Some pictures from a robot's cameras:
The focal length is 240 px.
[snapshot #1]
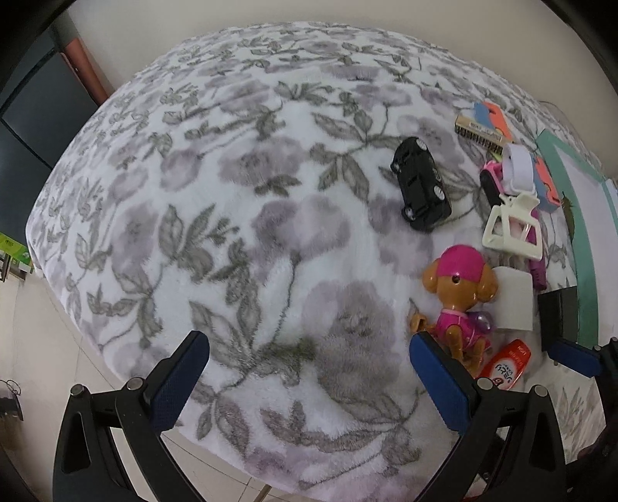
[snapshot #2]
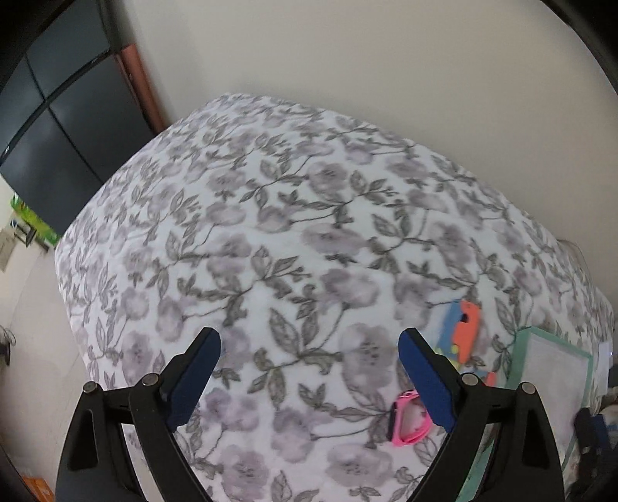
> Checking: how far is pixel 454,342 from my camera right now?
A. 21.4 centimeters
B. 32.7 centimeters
A
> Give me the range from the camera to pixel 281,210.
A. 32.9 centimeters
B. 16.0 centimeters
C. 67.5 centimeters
A
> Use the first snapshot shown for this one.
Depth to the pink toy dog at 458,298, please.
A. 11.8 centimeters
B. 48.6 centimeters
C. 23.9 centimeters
A
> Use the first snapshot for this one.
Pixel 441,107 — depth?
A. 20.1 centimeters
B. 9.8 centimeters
A
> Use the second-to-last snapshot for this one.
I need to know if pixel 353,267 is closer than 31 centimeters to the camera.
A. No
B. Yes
B
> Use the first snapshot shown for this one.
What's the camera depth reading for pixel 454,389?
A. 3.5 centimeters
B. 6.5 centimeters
B
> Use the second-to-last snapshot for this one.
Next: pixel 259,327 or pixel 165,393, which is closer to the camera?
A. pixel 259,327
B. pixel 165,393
B
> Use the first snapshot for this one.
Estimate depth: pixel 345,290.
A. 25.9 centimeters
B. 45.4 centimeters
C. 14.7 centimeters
C
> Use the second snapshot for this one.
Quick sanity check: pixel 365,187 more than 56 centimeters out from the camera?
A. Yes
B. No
B
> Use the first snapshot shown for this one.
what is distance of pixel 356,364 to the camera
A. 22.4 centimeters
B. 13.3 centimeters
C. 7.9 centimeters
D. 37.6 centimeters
B
